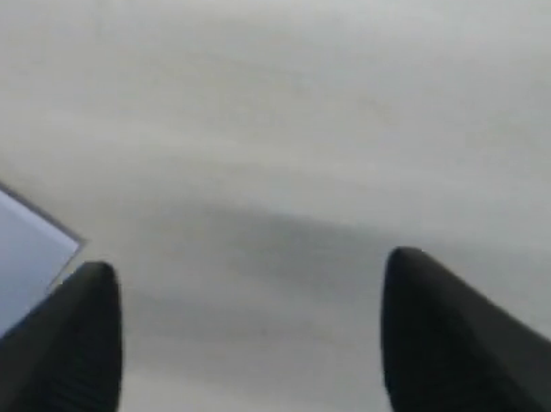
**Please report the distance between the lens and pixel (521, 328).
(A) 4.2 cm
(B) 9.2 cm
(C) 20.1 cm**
B

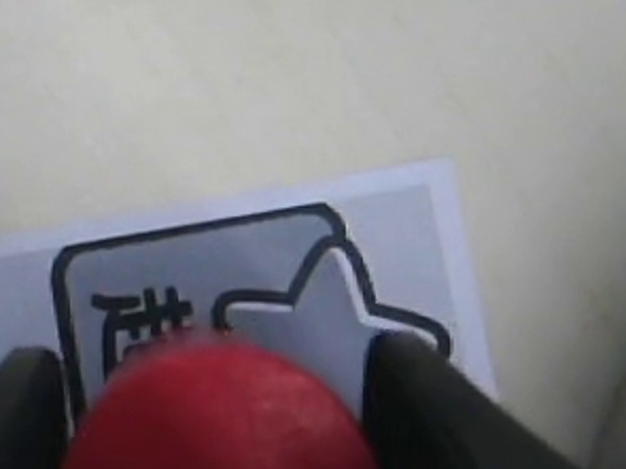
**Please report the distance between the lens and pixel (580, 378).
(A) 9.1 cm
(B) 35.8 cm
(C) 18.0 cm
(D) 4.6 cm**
C

